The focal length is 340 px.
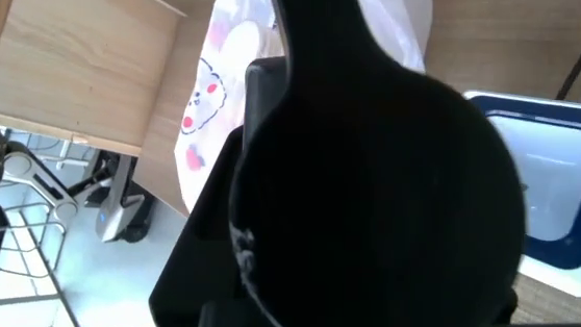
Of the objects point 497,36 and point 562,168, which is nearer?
point 562,168

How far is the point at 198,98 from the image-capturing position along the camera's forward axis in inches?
12.83

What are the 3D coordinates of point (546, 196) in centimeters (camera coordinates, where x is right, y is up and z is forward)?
(14.3, -1.8, 19.6)

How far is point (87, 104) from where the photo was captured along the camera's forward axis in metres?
0.57

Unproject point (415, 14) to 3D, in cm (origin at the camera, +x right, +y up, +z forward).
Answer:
(10.7, 12.8, 29.0)

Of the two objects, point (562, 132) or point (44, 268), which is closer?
point (562, 132)

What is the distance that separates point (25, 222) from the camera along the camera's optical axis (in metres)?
2.81

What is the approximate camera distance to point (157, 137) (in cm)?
59.9

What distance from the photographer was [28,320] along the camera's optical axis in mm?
2212

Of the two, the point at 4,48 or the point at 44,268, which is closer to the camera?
the point at 4,48

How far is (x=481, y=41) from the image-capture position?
0.29 meters

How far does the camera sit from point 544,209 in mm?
196

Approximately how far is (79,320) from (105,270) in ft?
1.25

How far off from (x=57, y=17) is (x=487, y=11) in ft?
1.88

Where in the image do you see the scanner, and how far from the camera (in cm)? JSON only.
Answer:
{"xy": [546, 192], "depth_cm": 19.6}

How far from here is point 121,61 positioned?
1.905ft

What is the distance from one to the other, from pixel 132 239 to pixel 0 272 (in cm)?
147.1

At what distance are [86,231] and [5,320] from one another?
0.72 m
